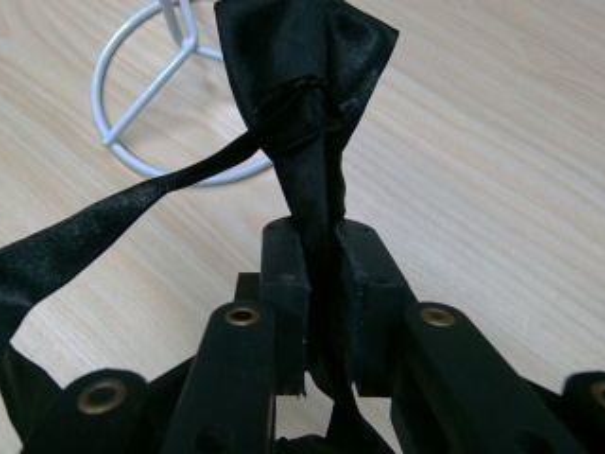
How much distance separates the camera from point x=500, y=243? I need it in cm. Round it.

In this image, the depth of point x=500, y=243 is roughly 21 cm.

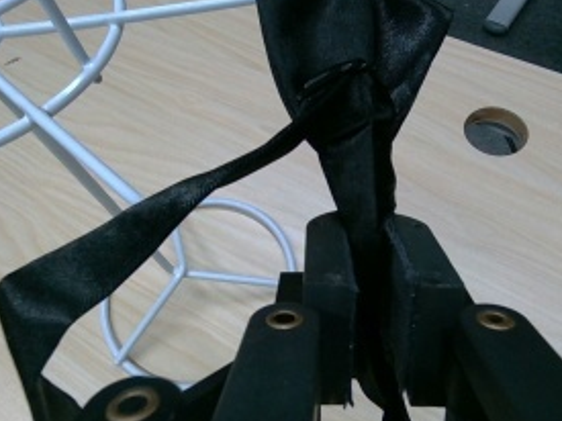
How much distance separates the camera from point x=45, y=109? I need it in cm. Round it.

In this image, the depth of point x=45, y=109 is roughly 12 cm.

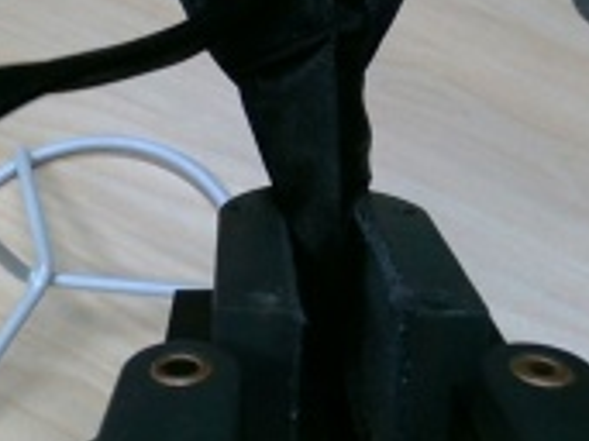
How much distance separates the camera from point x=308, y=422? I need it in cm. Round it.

In this image, the depth of point x=308, y=422 is roughly 9 cm.

